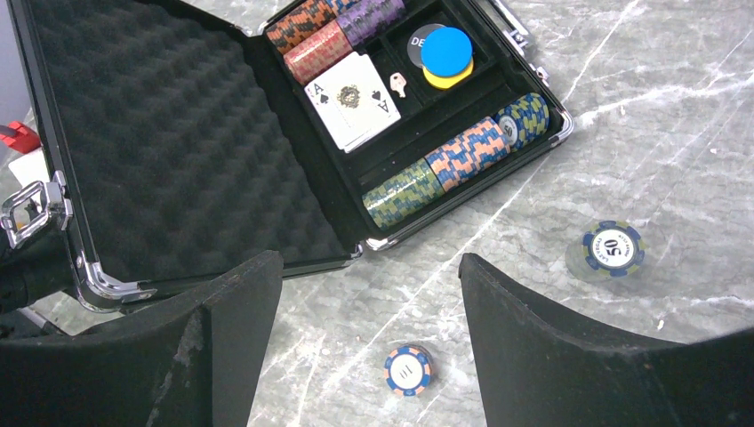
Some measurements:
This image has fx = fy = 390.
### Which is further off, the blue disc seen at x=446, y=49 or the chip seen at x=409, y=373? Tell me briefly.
The blue disc, it's more distant.

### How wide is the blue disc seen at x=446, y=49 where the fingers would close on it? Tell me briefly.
Something like 50 millimeters.

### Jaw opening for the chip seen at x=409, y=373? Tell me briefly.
42 millimeters or so.

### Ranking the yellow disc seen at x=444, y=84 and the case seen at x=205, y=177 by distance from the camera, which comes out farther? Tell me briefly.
The yellow disc is deeper.

